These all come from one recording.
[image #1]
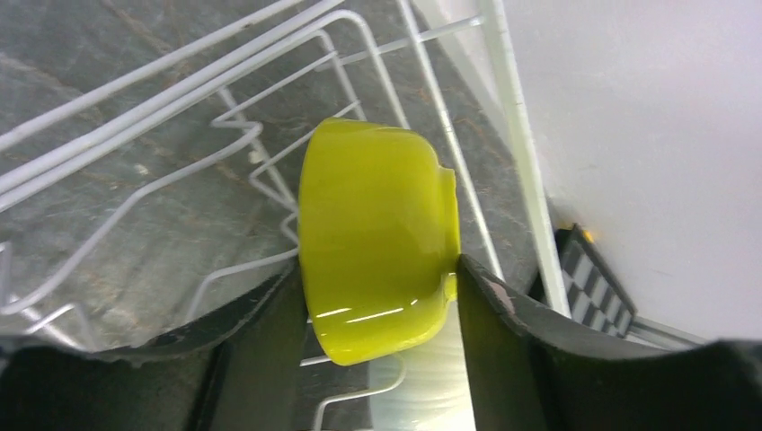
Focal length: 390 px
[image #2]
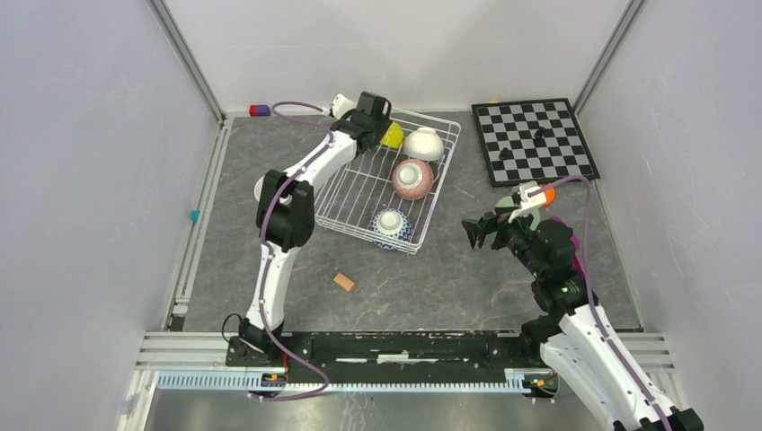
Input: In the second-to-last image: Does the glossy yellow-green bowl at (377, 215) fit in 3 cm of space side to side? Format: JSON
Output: {"estimate": false}
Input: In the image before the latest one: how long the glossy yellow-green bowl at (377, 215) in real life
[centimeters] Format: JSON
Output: {"estimate_cm": 8.5}
